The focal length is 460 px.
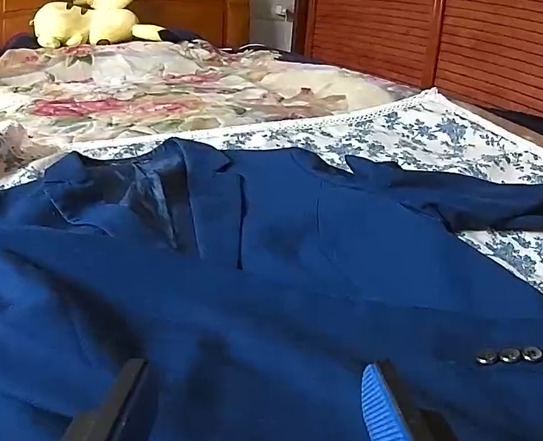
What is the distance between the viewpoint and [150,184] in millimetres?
447

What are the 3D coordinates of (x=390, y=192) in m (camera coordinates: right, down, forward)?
(0.116, -0.028, 0.434)

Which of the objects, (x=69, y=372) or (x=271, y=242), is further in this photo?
(x=271, y=242)

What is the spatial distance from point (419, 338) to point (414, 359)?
24 mm

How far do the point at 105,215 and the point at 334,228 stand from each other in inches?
7.98

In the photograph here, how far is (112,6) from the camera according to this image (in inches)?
57.84

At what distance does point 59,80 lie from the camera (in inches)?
47.85

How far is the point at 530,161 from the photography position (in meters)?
0.62

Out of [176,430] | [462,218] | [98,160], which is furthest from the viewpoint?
[98,160]

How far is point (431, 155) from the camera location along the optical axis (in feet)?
2.13

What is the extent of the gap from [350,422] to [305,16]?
169.1 centimetres

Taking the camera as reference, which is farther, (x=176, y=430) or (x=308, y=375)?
(x=308, y=375)

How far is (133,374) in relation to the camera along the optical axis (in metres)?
0.10

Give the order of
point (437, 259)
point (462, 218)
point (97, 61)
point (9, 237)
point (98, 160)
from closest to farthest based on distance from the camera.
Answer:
point (9, 237) → point (437, 259) → point (462, 218) → point (98, 160) → point (97, 61)

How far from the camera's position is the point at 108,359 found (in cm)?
20.3

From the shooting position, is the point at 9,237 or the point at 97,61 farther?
the point at 97,61

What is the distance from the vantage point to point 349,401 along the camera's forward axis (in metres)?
0.20

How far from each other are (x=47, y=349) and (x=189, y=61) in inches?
52.68

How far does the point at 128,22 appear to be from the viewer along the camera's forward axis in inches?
57.70

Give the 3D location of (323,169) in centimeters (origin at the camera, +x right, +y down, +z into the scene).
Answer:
(5.8, -5.7, 50.2)

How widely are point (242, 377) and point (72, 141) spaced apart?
53.1cm

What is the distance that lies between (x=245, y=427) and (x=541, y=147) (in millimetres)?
700

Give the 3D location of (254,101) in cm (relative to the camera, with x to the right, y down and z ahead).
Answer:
(-3.4, -24.9, 92.5)
